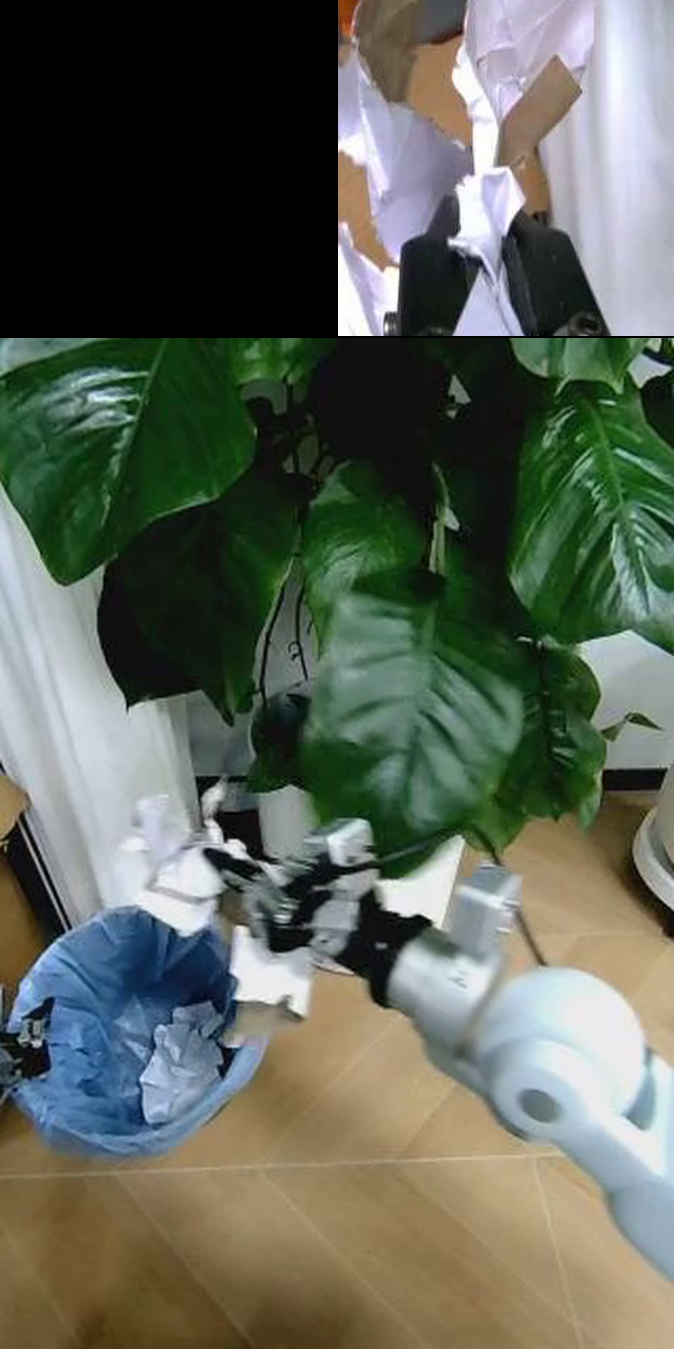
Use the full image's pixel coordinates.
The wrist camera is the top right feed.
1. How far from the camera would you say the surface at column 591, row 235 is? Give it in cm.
I'd estimate 51.2 cm.
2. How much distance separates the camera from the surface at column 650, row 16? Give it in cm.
Approximately 44.0 cm.
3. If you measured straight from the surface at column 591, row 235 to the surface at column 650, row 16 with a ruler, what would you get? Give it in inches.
roughly 6.7 in
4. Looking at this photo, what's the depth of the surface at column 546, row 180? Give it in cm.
It's 56.8 cm away.
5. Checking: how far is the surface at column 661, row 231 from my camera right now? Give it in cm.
About 48.9 cm.
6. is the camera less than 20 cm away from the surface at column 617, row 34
Nope
